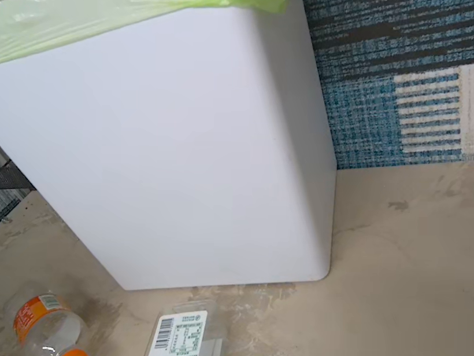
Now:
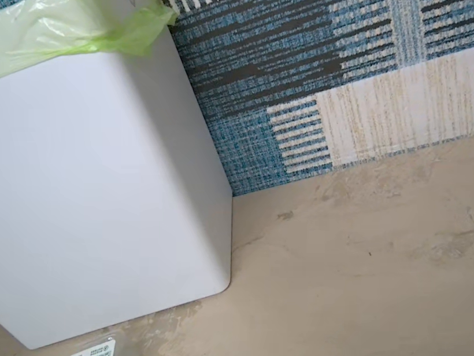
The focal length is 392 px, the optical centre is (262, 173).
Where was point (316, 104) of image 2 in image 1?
[458, 79]
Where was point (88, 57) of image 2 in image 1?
[217, 11]
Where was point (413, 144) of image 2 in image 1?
out of view
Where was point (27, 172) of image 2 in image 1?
[138, 130]
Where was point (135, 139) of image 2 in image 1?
[256, 111]
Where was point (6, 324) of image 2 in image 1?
[105, 264]
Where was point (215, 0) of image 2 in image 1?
out of view
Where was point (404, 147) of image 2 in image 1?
out of view
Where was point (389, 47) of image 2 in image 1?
out of view
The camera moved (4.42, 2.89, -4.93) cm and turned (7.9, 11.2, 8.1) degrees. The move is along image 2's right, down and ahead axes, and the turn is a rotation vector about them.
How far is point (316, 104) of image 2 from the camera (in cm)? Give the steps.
In image 1: (458, 79)
Lens distortion: small, but non-square pixels can throw off triangulation
Depth by eye ~ 53.2 cm
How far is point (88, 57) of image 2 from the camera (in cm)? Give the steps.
In image 1: (217, 11)
Lens distortion: small, but non-square pixels can throw off triangulation
Depth by eye ~ 29.2 cm
